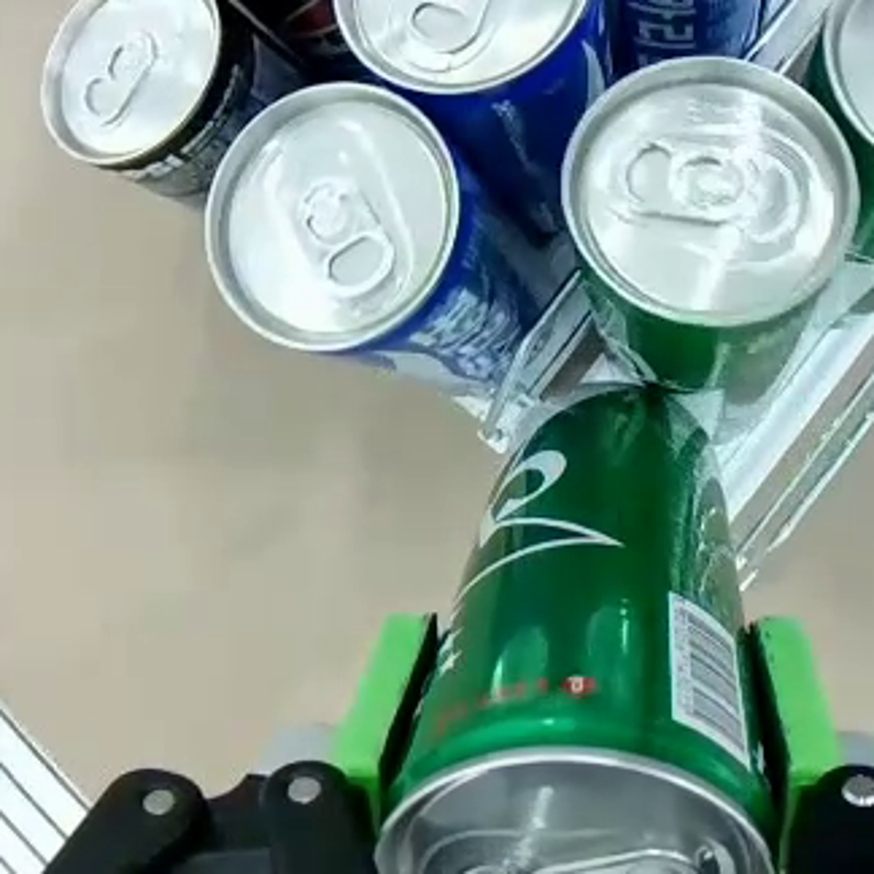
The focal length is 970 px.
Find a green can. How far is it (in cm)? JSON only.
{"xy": [578, 826], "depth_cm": 9.8}
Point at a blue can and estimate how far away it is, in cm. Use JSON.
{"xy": [470, 4], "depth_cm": 17.6}
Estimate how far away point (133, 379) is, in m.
0.34
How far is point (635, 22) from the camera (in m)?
0.22
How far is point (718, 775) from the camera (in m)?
0.10
